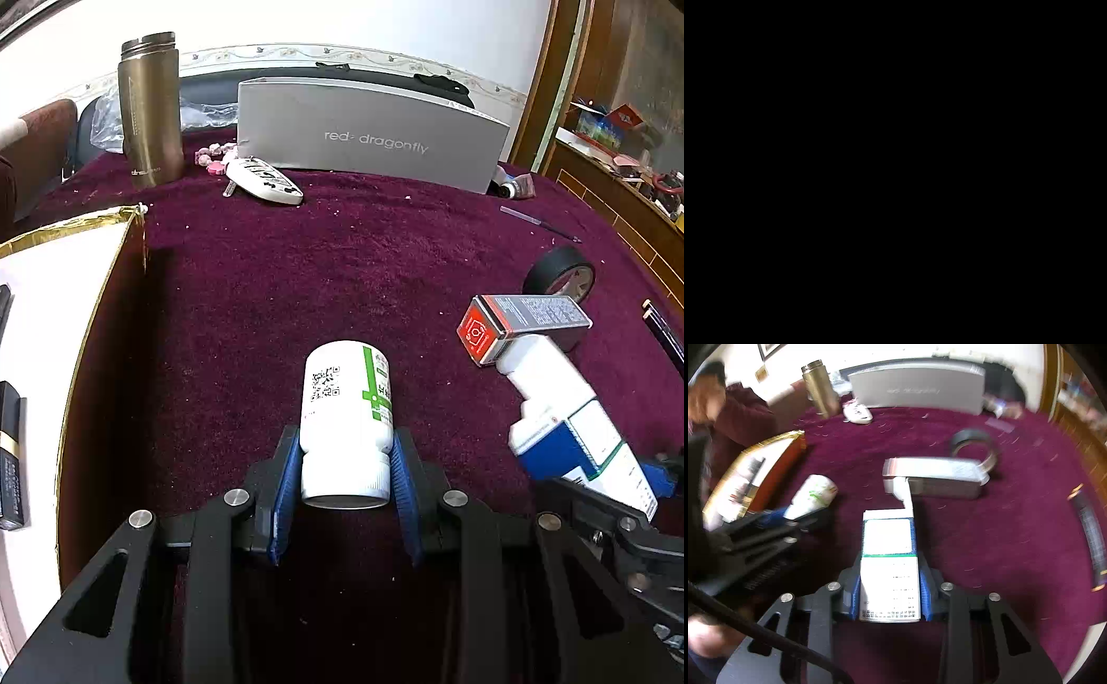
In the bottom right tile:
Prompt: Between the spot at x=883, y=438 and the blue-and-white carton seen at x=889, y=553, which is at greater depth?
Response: the spot at x=883, y=438

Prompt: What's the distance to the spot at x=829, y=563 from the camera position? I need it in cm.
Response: 13.5 centimeters

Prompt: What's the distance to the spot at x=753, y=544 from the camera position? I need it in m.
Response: 0.079 meters

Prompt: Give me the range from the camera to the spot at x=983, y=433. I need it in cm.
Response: 12.3 centimeters

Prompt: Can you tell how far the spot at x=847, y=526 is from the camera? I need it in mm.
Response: 154 millimeters

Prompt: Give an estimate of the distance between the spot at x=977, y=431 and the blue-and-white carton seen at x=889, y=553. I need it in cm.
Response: 14.0 centimeters

